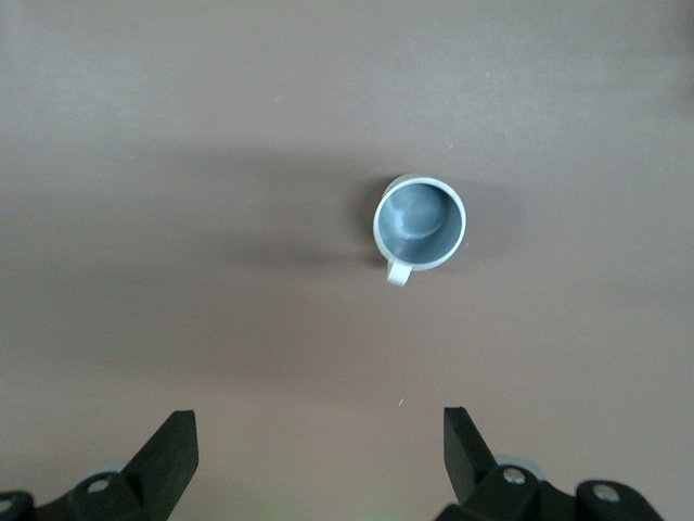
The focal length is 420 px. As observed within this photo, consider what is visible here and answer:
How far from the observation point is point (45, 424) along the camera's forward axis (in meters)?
0.630

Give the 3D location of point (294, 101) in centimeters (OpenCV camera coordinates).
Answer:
(-6.0, -17.5, 45.6)

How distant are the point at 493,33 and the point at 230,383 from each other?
1.716ft

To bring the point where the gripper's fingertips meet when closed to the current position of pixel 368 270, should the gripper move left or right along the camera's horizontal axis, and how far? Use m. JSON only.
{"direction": "right", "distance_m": 0.033}

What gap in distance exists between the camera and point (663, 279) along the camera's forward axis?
1.531ft

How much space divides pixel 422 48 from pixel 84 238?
0.466 m

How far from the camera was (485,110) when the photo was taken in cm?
43.7

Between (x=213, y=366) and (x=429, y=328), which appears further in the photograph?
(x=213, y=366)

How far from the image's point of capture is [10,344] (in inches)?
23.31

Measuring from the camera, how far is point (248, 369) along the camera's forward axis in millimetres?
561

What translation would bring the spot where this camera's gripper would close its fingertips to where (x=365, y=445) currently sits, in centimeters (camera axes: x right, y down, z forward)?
(3.3, 19.3, 41.3)

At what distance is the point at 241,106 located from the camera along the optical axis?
1.520 feet

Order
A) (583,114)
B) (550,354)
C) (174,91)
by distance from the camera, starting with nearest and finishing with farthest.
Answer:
(583,114) < (174,91) < (550,354)

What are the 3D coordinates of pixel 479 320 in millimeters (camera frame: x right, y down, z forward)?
(157, 71, 505)

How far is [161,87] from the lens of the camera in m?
0.466

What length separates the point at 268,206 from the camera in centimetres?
49.3

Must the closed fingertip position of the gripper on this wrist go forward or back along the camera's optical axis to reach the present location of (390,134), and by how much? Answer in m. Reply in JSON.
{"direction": "forward", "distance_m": 0.291}

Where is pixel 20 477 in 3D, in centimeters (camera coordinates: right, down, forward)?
(-52.7, 34.3, 66.7)

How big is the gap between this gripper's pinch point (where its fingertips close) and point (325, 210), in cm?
34.5

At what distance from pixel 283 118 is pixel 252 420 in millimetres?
404

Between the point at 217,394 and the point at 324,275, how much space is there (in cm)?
23.7

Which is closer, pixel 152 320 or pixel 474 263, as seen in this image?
pixel 474 263

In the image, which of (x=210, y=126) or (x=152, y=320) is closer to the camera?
(x=210, y=126)

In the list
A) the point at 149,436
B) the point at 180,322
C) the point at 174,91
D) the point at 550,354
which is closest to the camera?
the point at 174,91

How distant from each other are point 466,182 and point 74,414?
64.1 cm

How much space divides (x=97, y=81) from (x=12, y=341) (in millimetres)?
389

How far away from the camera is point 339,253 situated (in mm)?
500
